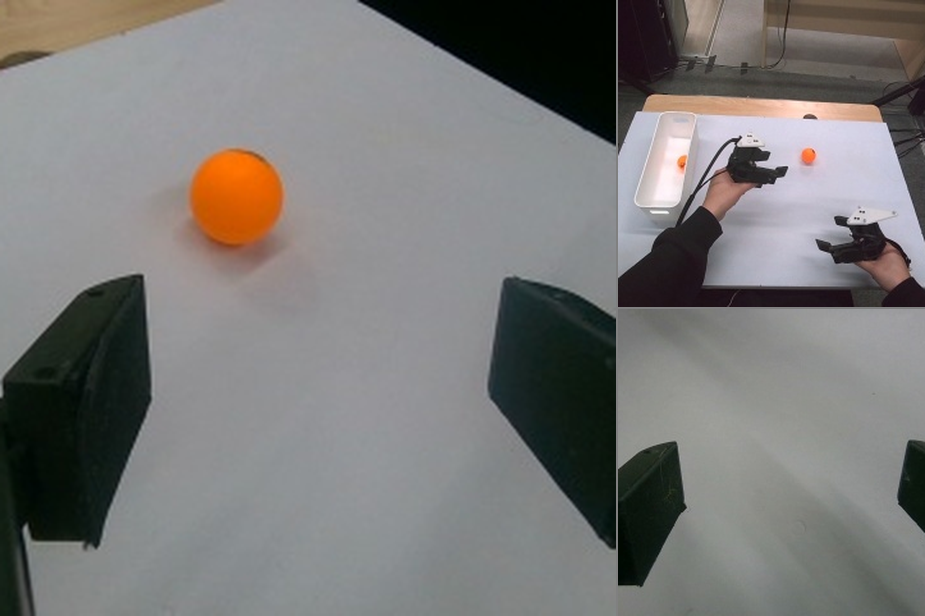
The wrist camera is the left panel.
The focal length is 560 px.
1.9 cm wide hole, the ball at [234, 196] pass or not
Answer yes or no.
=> No
